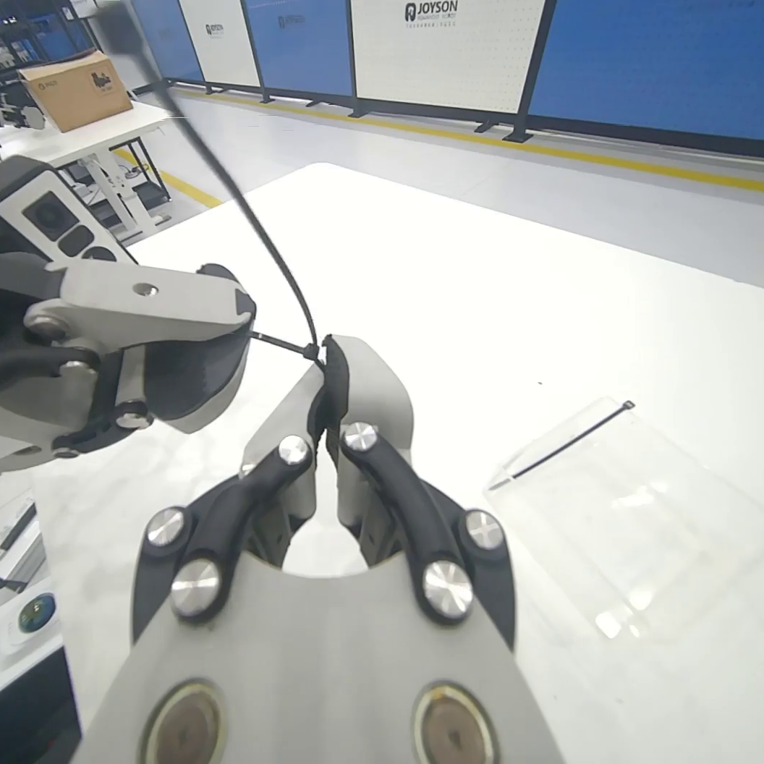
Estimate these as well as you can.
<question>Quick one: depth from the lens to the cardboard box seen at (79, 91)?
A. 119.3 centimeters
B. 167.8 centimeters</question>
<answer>A</answer>
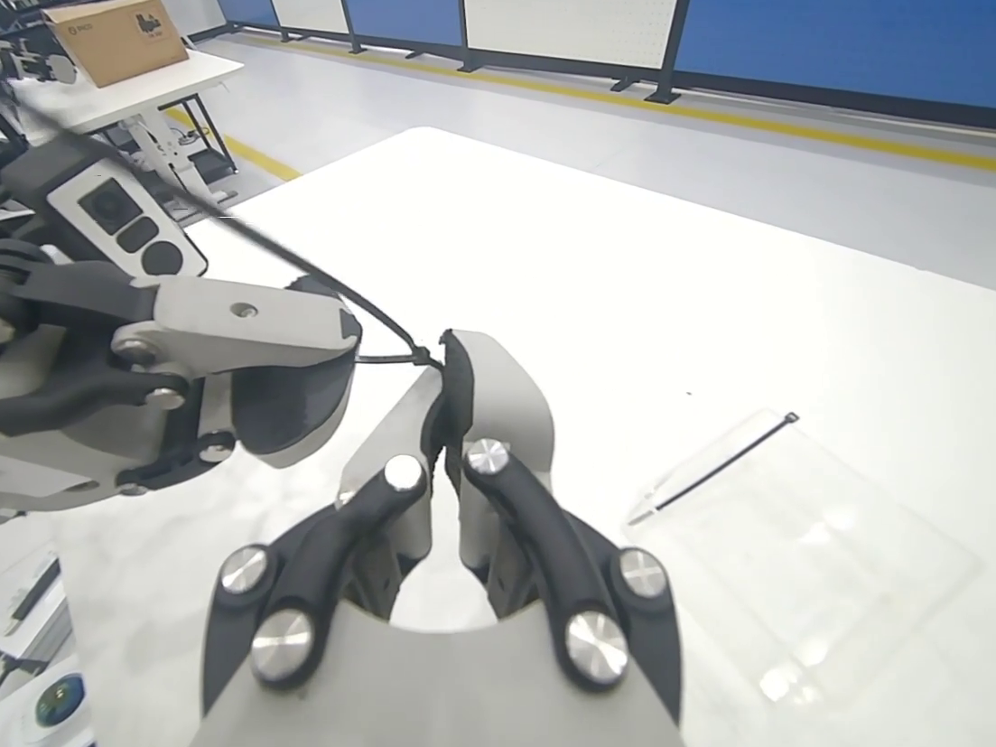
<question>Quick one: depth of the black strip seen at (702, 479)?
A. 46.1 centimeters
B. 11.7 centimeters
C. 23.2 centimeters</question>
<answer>C</answer>
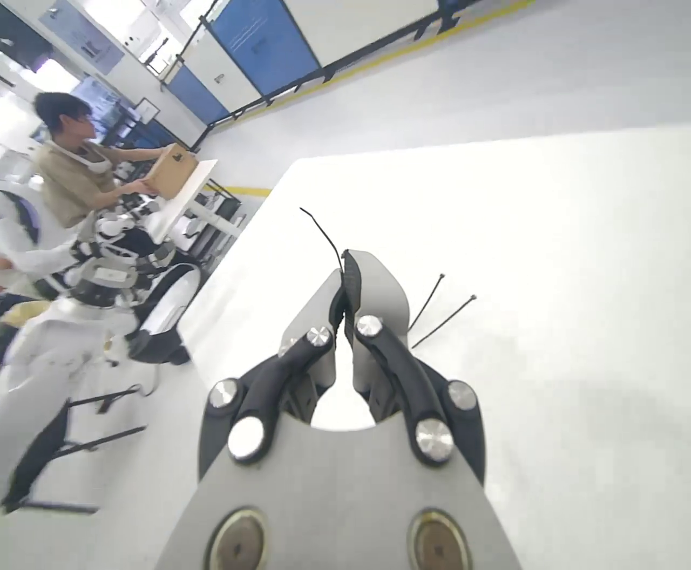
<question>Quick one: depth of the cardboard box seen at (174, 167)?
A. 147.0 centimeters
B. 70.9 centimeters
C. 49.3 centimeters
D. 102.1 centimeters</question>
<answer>A</answer>
